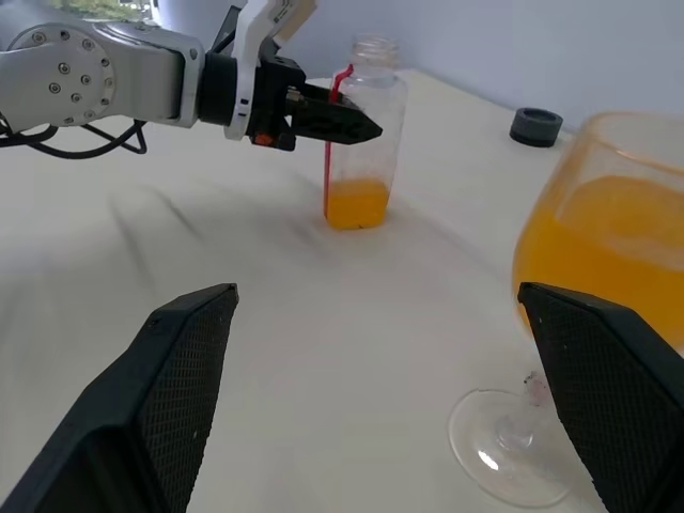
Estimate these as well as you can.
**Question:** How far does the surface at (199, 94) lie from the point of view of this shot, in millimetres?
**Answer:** 290

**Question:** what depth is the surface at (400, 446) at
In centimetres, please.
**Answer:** 22.5

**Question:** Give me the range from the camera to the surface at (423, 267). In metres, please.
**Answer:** 0.351

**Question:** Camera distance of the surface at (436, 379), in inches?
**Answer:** 10.3

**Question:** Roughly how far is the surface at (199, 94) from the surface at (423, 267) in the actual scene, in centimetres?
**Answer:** 21.6

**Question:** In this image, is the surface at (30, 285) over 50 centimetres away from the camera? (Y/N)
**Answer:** N

